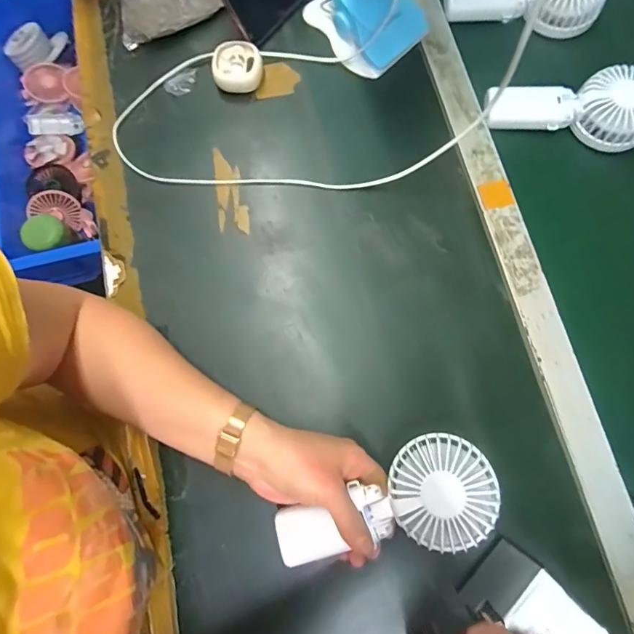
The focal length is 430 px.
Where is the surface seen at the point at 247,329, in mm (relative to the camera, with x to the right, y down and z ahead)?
(-70, 12, 433)

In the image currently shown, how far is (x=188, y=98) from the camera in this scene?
0.485 metres

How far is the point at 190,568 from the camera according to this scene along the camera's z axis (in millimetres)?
389

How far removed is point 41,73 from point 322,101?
69.0 cm

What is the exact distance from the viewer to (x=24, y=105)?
0.836 meters

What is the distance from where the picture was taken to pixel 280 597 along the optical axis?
0.387 meters

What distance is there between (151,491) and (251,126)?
38.8 cm

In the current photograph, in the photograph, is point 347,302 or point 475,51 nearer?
point 347,302

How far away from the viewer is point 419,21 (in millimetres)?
461

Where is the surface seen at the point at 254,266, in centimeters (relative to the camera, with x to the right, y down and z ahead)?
(-6.4, -5.3, 44.4)

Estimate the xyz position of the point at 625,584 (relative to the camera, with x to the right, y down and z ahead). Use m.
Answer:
(0.264, 0.228, 0.365)

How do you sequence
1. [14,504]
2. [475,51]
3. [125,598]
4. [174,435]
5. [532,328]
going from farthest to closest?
[475,51], [532,328], [174,435], [125,598], [14,504]

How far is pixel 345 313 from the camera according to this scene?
429 mm

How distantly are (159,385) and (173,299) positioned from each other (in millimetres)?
108

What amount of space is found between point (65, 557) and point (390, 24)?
53.7 centimetres

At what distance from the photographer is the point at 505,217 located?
0.441 m

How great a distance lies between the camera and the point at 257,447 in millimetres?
339

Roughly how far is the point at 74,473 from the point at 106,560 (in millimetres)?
55

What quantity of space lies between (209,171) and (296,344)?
211 mm

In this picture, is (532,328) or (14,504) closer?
(14,504)

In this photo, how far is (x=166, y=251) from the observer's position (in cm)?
44.8

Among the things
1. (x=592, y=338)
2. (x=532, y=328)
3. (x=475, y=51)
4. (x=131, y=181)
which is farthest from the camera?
(x=592, y=338)
